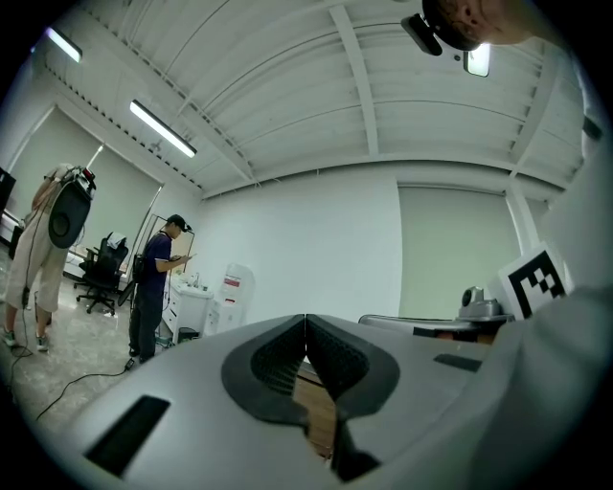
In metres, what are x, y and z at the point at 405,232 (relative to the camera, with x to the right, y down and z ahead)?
(1.022, -0.125, 1.306)

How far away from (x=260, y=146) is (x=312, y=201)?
1.132 metres

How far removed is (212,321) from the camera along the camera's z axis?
52.49 inches

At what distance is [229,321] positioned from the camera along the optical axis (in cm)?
139.4

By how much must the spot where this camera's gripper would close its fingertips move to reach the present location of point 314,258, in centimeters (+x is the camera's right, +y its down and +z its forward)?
(8.2, 9.5, 134.0)

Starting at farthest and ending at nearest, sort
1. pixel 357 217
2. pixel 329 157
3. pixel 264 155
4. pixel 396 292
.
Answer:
pixel 264 155
pixel 329 157
pixel 357 217
pixel 396 292

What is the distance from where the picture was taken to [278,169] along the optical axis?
201.1 centimetres

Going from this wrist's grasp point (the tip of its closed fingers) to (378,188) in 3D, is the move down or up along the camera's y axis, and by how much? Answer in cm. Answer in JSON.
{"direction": "up", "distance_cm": 67.2}

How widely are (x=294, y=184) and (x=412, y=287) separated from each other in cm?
192.4

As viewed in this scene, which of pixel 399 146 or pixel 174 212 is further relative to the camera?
pixel 174 212

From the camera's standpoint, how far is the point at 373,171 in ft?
5.036

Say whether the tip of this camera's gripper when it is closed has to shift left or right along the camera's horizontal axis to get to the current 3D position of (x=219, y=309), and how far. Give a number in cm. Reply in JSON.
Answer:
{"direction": "left", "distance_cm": 92.2}

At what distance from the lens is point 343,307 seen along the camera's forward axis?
1.167 m

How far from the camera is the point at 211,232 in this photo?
2571mm

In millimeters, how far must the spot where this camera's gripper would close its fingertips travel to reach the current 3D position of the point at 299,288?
1350

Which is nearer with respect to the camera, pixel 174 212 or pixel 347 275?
pixel 347 275

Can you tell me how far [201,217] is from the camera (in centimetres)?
305.9

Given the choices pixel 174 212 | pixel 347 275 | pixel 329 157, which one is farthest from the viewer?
pixel 174 212

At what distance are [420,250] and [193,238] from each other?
4.067m

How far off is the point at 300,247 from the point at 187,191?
3.364m

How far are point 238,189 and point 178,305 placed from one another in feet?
7.635

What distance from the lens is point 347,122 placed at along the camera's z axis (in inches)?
49.58

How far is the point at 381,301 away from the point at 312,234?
3.085ft

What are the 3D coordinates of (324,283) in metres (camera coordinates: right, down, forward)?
(0.173, 0.371, 1.317)

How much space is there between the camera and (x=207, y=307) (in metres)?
1.739

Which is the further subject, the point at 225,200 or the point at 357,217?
the point at 225,200

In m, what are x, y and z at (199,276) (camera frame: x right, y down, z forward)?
(-1.921, 0.579, 2.249)
